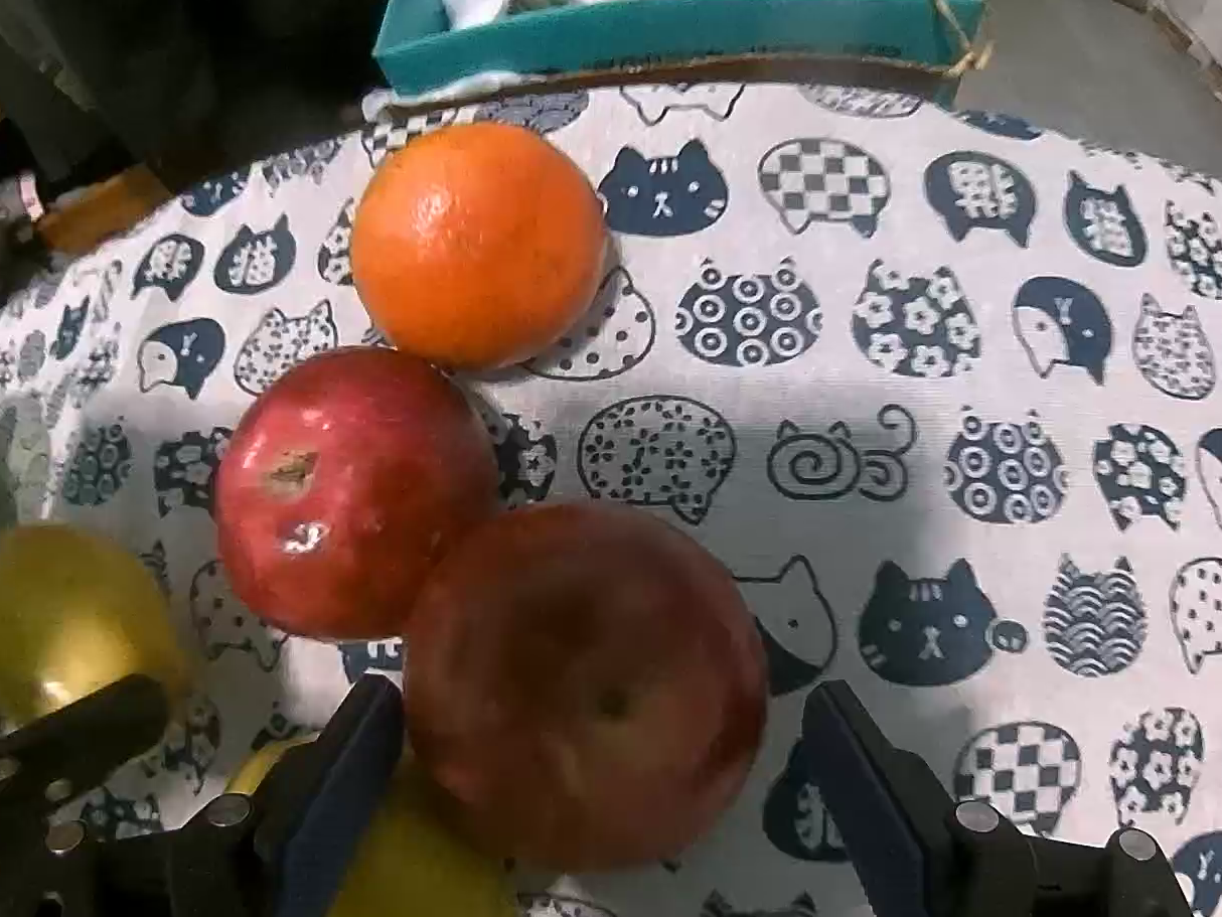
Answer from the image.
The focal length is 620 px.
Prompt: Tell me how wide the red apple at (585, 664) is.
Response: 6.5 cm

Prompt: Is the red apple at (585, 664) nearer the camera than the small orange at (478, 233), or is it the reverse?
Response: The red apple

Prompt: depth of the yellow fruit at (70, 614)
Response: 10.8 cm

